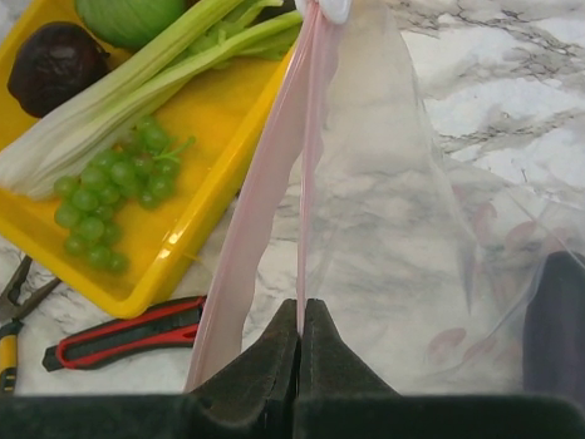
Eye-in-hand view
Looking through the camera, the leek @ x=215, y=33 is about 15.7 inches away.
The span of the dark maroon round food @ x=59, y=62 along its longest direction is 3.2 inches.
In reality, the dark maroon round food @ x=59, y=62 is 2.2 inches wide.
